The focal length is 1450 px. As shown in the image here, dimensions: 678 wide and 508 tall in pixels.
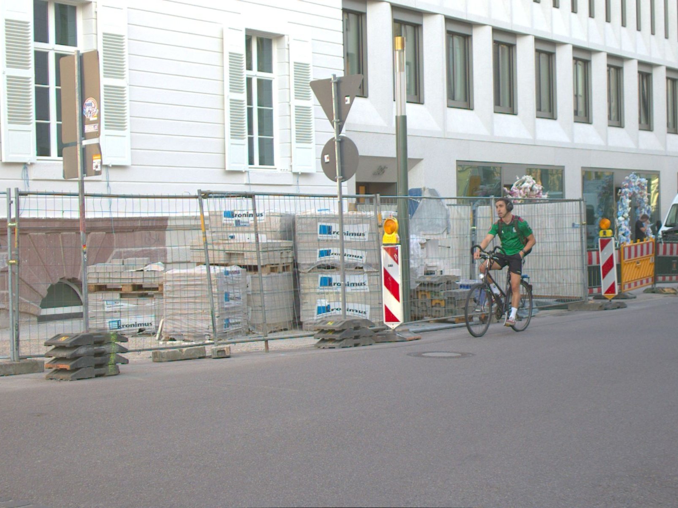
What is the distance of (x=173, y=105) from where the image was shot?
83.7 ft

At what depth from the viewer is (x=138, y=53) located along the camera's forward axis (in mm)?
24703

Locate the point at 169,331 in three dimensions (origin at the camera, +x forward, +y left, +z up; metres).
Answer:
(20.71, 2.42, -1.10)

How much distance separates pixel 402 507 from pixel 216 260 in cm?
1335

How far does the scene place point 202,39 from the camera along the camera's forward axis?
86.1ft

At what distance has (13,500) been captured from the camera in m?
8.39

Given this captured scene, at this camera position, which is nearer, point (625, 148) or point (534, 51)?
point (534, 51)

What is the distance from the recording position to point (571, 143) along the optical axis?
4089cm

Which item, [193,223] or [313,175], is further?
[313,175]

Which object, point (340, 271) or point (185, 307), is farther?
point (340, 271)

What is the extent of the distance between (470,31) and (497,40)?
110 cm

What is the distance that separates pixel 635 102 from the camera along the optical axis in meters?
45.8

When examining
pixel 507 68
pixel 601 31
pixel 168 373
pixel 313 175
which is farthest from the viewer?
pixel 601 31

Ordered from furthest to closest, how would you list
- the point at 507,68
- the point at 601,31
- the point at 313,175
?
the point at 601,31
the point at 507,68
the point at 313,175

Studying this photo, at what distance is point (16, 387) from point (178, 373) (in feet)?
5.84

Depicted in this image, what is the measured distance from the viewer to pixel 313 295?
21686 millimetres

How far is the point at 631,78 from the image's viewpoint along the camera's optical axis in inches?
1804

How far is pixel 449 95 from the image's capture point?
3512cm

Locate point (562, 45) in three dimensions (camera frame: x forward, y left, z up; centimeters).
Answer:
(4089, -629, 583)

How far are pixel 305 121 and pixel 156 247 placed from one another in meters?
5.20

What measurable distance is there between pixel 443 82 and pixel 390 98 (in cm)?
259

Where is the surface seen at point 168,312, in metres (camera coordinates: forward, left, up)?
(20.58, 2.42, -0.83)

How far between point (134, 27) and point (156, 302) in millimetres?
6071
